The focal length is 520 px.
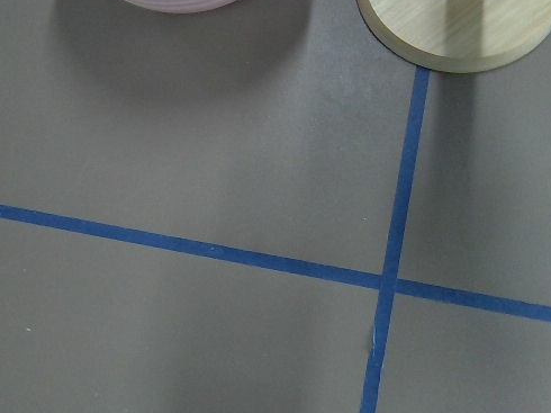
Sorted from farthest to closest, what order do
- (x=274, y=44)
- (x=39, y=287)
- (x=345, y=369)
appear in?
(x=274, y=44), (x=39, y=287), (x=345, y=369)

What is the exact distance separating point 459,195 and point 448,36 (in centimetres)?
11.4

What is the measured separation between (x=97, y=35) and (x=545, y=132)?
0.341 m

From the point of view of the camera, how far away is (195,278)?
0.365 meters

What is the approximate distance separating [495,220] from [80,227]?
294 millimetres

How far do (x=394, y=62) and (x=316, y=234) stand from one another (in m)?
0.140

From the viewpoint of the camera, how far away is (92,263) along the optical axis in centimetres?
37.1

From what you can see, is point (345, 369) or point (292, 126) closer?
point (345, 369)

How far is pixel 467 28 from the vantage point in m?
0.378

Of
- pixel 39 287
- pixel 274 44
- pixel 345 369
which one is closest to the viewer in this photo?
pixel 345 369

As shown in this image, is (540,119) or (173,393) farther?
(540,119)

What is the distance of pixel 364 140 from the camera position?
0.378 m

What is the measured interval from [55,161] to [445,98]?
29.2cm

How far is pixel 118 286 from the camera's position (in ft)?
1.204

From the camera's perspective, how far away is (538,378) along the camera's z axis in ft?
1.110

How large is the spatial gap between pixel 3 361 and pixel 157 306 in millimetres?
118

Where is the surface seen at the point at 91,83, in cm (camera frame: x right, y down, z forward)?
(-14.3, -9.5, 40.1)

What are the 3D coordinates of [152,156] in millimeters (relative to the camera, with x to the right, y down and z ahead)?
(-92, -37, 385)

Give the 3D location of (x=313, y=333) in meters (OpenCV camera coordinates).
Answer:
(0.026, 0.086, 0.352)

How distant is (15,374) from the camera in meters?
0.358

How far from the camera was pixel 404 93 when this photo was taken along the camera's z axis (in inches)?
15.10

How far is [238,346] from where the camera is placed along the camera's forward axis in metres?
0.354

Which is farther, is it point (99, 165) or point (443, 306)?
point (99, 165)
